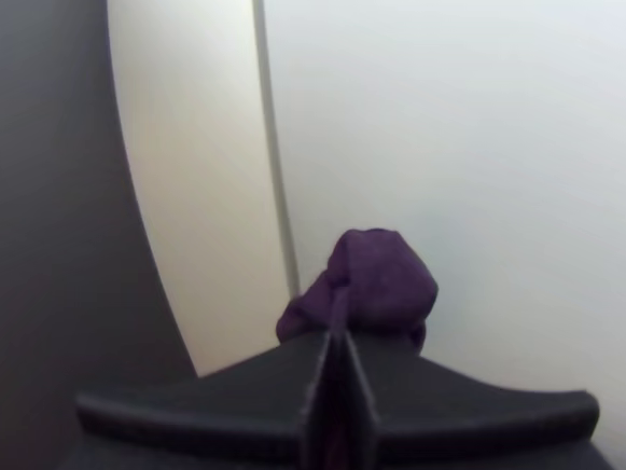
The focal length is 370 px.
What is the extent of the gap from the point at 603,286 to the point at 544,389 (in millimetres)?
206

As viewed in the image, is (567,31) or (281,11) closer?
(567,31)

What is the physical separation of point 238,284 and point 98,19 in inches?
32.91

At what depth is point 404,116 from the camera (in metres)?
0.470

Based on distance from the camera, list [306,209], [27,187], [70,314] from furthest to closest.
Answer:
[70,314] > [27,187] > [306,209]

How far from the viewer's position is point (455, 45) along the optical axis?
392 millimetres

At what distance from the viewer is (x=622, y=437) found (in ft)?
1.306

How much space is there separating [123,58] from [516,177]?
94.5cm

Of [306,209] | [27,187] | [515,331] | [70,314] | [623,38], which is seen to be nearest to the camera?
[623,38]

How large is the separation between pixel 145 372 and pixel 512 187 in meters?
1.154

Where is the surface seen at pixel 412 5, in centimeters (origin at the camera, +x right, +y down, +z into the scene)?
(12.3, -29.6, 40.1)

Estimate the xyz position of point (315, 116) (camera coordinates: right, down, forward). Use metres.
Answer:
(0.002, -0.182, 0.553)

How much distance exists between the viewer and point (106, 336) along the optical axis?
3.117ft

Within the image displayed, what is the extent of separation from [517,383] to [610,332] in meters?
0.178

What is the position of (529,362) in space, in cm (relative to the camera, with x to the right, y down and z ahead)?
(33.0, 19.7, 47.7)

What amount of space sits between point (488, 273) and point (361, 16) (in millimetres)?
399

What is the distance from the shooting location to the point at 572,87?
0.327 meters

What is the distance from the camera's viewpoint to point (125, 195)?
0.974 metres

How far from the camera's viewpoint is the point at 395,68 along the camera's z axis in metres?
0.450

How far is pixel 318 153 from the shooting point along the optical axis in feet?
1.889

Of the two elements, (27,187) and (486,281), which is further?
(27,187)

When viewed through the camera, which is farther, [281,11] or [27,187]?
[27,187]

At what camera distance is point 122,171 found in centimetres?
95.5
